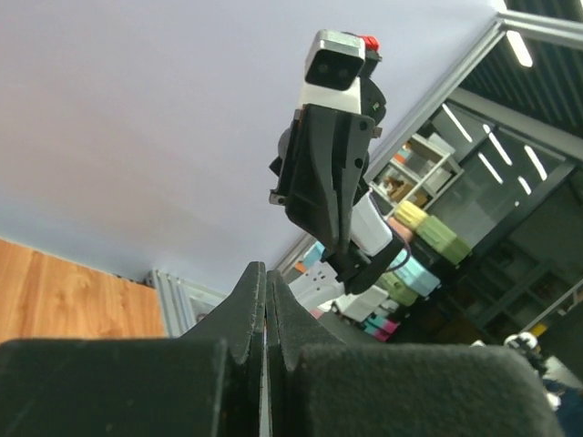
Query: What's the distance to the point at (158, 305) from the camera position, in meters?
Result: approx. 0.807 meters
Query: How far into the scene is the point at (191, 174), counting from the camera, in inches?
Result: approx. 31.6 inches
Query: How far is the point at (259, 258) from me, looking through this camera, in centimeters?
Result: approx. 101.1 centimeters
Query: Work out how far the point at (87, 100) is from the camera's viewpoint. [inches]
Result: approx. 25.4 inches
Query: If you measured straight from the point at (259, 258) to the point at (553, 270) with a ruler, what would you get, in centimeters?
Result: approx. 405.2 centimeters
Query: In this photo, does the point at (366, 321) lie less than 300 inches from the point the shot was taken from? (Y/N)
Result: Y
